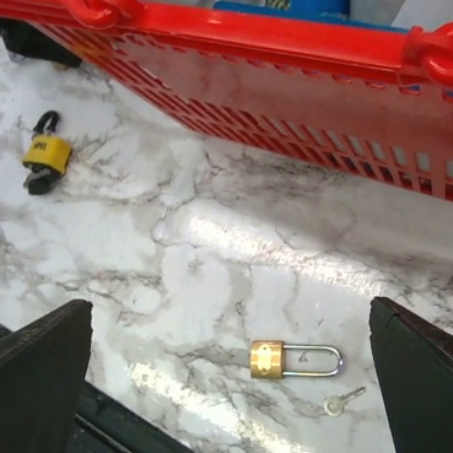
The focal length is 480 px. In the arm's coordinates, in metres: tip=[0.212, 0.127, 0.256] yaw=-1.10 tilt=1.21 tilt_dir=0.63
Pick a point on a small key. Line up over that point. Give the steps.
Small key: at (334, 403)
Spot straight below the gripper: (362, 358)
Offset right in the image ≈ -0.023 m
Offset up in the image ≈ -0.032 m
Image right, in the arm's axes = (cos(yaw), sin(yaw)) = (cos(-1.10), sin(-1.10)) = (0.454, -0.891)
Image up, in the arm's axes = (-sin(yaw), cos(yaw)) = (0.891, 0.454)
Move = offset right · image right + offset up · image up = -0.023 · (0.454, -0.891) + (-0.032) · (0.891, 0.454) = (-0.039, 0.006) m
New position = tip + move = (0.212, 0.127) + (-0.039, 0.006) = (0.173, 0.133) m
Distance to move = √((-0.039)² + 0.006²) = 0.039 m
Lined up to begin with (within 0.02 m)? 0.039 ≥ 0.02, so no
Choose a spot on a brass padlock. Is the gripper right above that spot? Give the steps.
Brass padlock: at (268, 354)
Spot straight below the gripper: (362, 358)
Offset right in the image ≈ -0.072 m
Offset up in the image ≈ 0.005 m
Image right, in the arm's axes = (cos(yaw), sin(yaw)) = (cos(-1.10), sin(-1.10)) = (0.454, -0.891)
Image up, in the arm's axes = (-sin(yaw), cos(yaw)) = (0.891, 0.454)
Move = offset right · image right + offset up · image up = -0.072 · (0.454, -0.891) + 0.005 · (0.891, 0.454) = (-0.028, 0.066) m
New position = tip + move = (0.212, 0.127) + (-0.028, 0.066) = (0.184, 0.193) m
Distance to move = √((-0.028)² + 0.066²) = 0.072 m
Lined up (within 0.02 m)? 0.072 ≥ 0.02, so no
